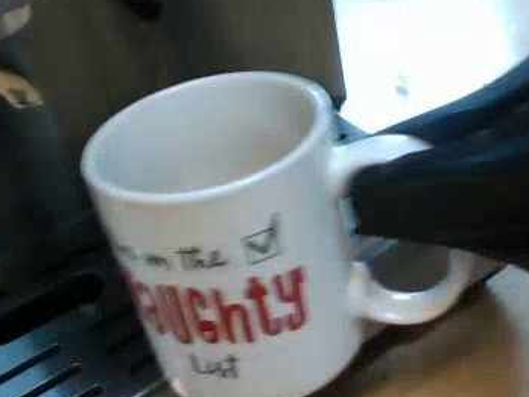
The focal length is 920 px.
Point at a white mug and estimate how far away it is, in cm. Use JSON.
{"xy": [239, 332], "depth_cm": 30.0}
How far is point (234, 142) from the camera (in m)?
0.335
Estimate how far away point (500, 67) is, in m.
0.653
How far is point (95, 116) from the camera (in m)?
0.401
